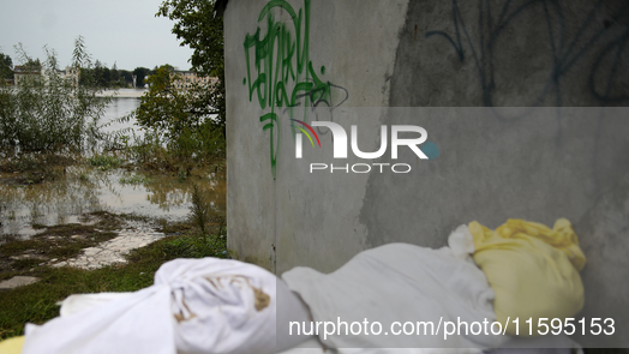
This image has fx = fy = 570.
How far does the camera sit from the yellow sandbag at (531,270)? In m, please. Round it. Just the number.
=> 1.3
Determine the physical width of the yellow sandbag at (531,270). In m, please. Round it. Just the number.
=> 0.3
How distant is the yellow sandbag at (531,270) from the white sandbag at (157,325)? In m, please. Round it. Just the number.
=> 0.9
